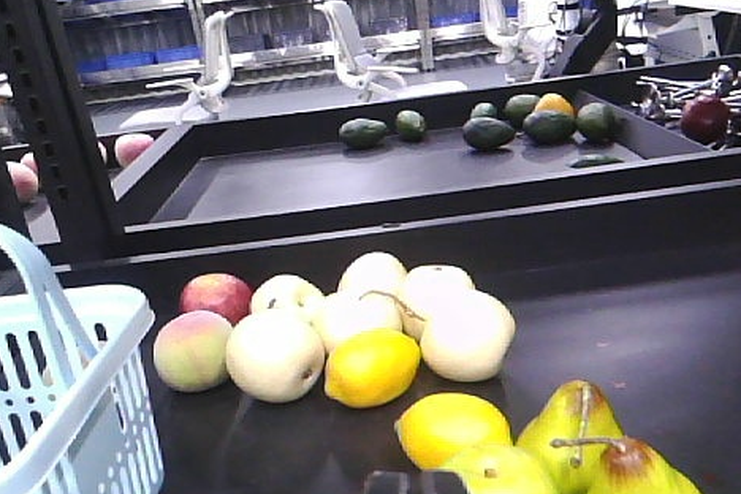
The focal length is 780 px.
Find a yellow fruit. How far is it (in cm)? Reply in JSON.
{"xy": [371, 368], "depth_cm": 65.6}
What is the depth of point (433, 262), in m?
0.915
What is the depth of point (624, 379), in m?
0.673
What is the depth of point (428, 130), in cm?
166.2
